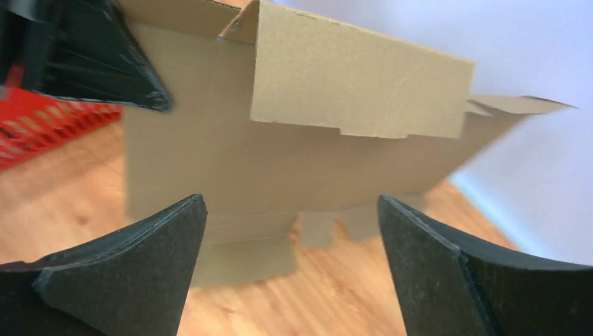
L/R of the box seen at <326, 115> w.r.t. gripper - Right
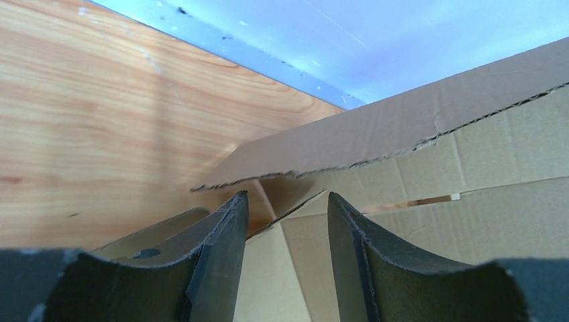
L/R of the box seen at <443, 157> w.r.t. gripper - Right
